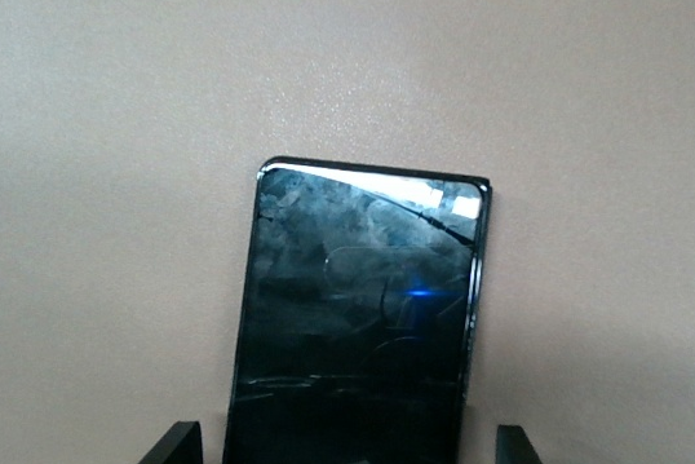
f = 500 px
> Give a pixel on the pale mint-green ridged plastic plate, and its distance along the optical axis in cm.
I don't see any pale mint-green ridged plastic plate in this image.
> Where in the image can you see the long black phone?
[353, 371]
